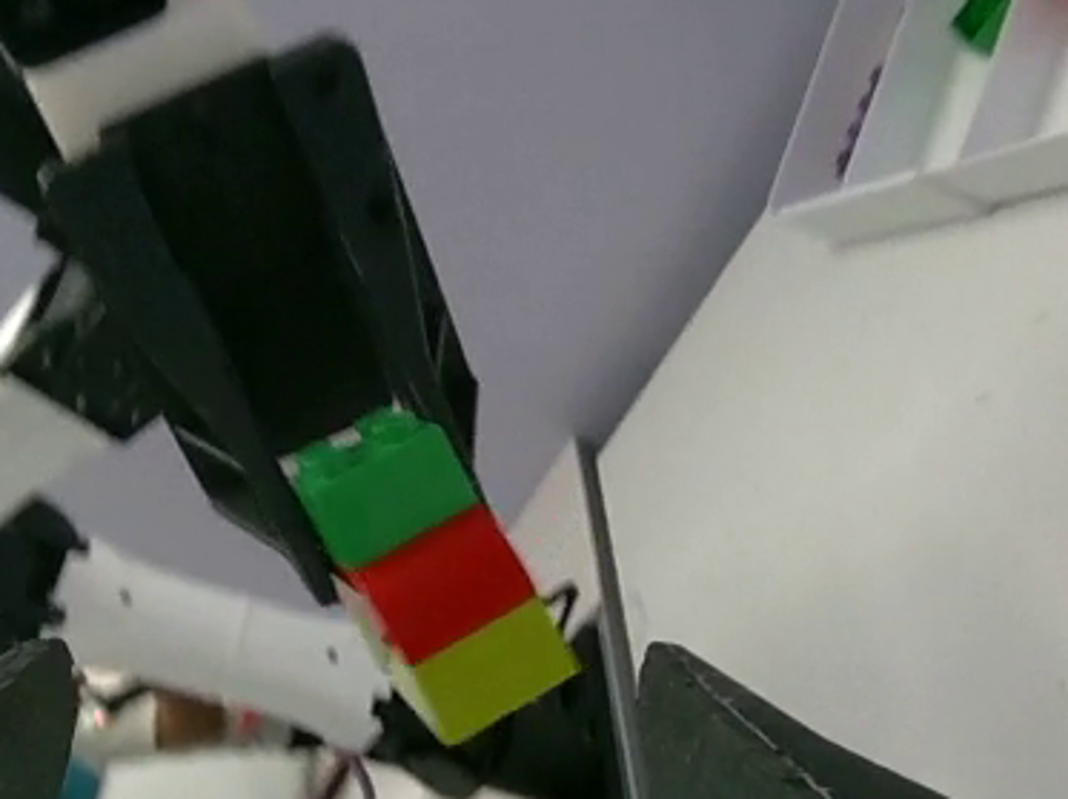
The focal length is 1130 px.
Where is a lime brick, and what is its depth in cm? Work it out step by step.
Pixel: (513, 657)
Edges: (416, 707), (557, 632)
Span in pixels = √((557 − 416)² + (707 − 632)²) = 160 px
Real span ≈ 3.2 cm
Depth = focal length × real span ÷ span in pixels = 1130 × 3.2 ÷ 160 = 22.6 cm
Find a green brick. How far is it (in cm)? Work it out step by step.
Pixel: (373, 491)
Edges: (313, 519), (450, 446)
Span in pixels = √((450 − 313)² + (519 − 446)²) = 155 px
Real span ≈ 3.2 cm
Depth = focal length × real span ÷ span in pixels = 1130 × 3.2 ÷ 155 = 23.3 cm
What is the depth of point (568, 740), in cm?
68.1
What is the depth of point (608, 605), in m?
0.751
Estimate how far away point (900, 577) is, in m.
0.493
